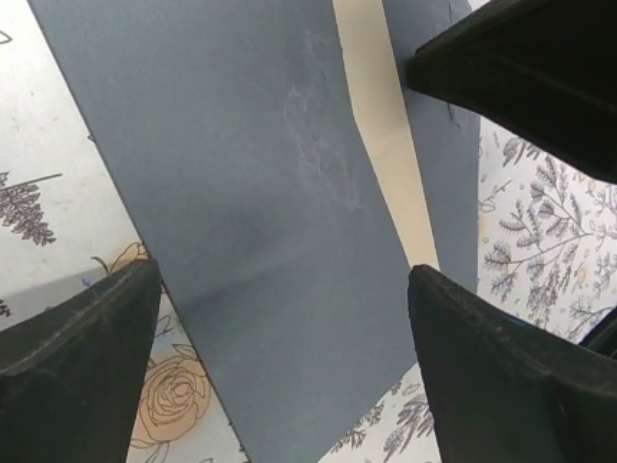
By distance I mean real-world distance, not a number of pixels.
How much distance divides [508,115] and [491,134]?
74 mm

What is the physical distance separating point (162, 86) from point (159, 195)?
0.094ft

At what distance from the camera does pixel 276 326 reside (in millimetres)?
185

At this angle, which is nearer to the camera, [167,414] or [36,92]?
[36,92]

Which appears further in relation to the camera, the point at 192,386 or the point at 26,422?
the point at 192,386

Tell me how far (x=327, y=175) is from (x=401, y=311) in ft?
0.238

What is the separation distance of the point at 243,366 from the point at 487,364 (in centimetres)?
10.1

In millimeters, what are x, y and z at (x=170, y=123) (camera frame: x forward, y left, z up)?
(147, 37, 29)

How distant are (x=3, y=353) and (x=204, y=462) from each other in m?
0.107

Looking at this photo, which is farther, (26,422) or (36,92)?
(36,92)

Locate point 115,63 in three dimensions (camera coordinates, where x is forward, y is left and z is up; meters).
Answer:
(0.135, 0.048, 0.041)

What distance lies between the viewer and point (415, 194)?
220mm

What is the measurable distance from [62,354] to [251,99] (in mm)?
97

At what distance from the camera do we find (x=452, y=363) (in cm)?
11.2

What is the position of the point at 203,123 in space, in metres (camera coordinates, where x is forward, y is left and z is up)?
(0.154, 0.029, 0.030)

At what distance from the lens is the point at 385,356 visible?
8.97 inches

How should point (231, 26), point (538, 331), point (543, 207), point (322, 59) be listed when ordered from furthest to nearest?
point (543, 207) → point (322, 59) → point (231, 26) → point (538, 331)

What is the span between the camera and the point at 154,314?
5.85 inches

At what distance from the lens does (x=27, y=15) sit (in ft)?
0.394

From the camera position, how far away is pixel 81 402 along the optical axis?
0.315ft

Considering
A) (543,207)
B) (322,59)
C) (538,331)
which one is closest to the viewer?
(538,331)

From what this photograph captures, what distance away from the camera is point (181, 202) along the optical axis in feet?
0.504

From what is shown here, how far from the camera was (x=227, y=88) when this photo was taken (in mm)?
156
